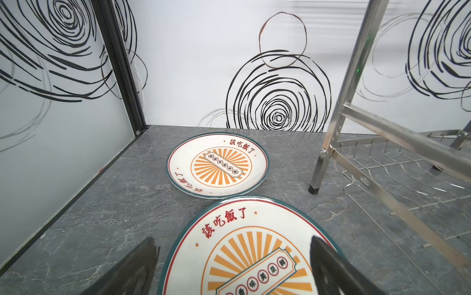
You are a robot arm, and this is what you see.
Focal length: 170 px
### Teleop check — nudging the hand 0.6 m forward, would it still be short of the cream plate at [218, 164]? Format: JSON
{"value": false}

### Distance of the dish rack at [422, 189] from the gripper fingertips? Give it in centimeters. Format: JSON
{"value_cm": 41.3}

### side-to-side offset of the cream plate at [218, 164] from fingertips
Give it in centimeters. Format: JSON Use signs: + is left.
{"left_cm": 2.9}

